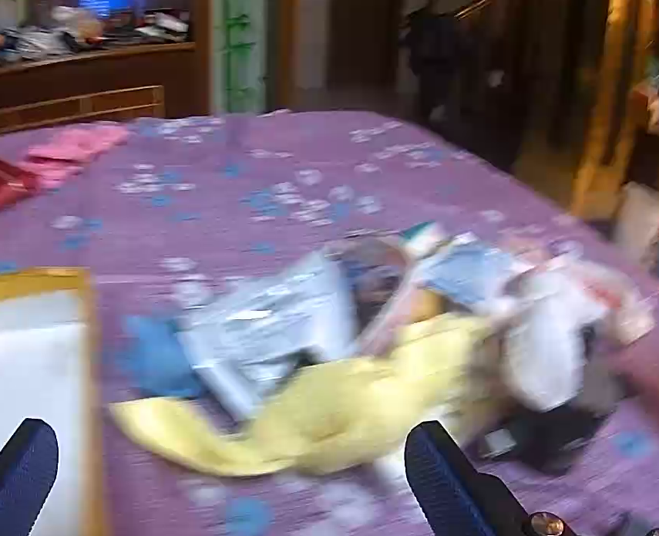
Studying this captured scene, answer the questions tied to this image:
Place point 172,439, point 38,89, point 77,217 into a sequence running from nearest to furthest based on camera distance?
1. point 172,439
2. point 77,217
3. point 38,89

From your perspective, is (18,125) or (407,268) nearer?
(407,268)

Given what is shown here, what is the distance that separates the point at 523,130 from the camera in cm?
228.0

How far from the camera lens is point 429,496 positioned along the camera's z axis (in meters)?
0.097

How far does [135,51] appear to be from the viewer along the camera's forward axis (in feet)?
3.500

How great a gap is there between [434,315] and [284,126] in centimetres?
49.6

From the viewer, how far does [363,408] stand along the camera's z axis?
19.8 centimetres

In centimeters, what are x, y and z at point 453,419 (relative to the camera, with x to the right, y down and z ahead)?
(6.7, 7.7, 23.4)

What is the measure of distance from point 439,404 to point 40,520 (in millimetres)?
202

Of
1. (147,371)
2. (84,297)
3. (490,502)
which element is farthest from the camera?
(84,297)

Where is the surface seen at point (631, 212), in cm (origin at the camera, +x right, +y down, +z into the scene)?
(165.2, -30.9, 216.7)

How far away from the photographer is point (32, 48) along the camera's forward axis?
92.7cm

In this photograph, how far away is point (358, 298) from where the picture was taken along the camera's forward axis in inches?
10.47

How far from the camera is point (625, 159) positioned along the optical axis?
6.860ft

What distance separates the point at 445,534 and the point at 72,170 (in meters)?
0.561

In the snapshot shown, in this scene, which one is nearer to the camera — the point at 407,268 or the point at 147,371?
the point at 147,371

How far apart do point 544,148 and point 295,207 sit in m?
2.099

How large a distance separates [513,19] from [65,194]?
373.3cm

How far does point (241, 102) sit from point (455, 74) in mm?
2253

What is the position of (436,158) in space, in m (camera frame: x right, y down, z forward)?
(0.167, -0.165, 0.698)

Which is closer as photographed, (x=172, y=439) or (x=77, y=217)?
(x=172, y=439)

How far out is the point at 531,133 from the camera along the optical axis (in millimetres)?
2231

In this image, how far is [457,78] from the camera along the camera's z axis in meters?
3.174
